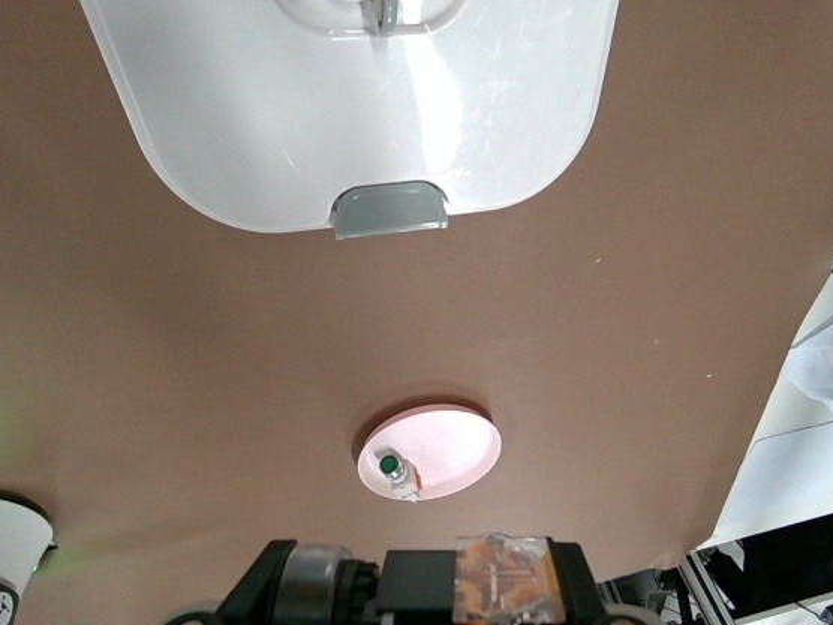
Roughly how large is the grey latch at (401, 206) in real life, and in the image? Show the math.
True span ≈ 6.1 cm
Edges: (333, 214), (443, 202)
Apparent span = √((443 − 333)² + (214 − 202)²) = 111 px
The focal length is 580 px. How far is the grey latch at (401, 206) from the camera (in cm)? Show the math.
Distance = focal length × true span / apparent span = 580 × 6.1 / 111 = 31.9 cm
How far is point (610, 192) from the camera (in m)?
0.54
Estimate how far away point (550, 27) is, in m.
0.28
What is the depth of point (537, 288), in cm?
60.0
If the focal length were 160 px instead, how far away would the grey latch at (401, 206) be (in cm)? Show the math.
Distance = focal length × true span / apparent span = 160 × 6.1 / 111 = 8.8 cm
